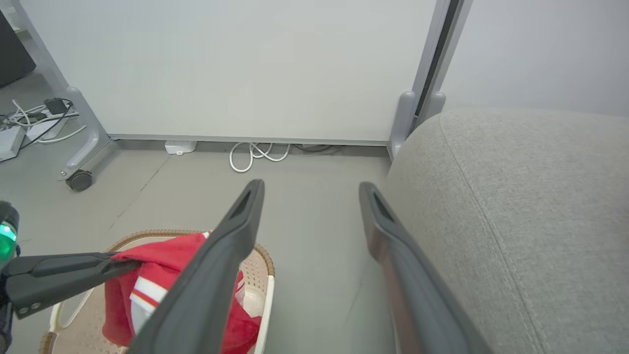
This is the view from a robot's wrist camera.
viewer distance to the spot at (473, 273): 20.3 centimetres
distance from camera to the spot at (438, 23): 51.9 centimetres
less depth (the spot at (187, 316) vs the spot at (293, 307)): The spot at (187, 316)
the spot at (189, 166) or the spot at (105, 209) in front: The spot at (105, 209)
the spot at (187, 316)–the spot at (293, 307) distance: 47.7 centimetres
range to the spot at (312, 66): 59.6 centimetres
